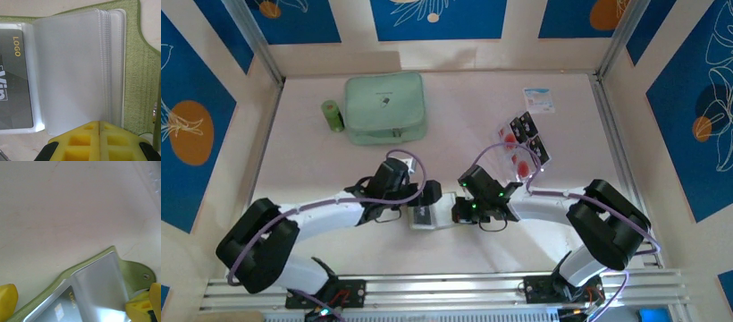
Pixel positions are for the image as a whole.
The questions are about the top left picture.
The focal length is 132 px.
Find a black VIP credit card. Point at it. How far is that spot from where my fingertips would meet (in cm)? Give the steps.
Where the fingertips would meet: at (99, 127), depth ≈ 9.4 cm
Black VIP credit card: at (7, 90), depth ≈ 11.0 cm
Ahead = object depth − fingertip depth = 11.0 − 9.4 = 1.6 cm
Right of the fingertips ≈ -7.7 cm
Down from the fingertips ≈ -2.5 cm
Total distance = √(ahead² + right² + down²) = √(1.6² + (-7.7)² + (-2.5)²) = 8.3 cm
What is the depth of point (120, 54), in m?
0.080
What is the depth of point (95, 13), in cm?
7.4
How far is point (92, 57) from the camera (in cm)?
8.4
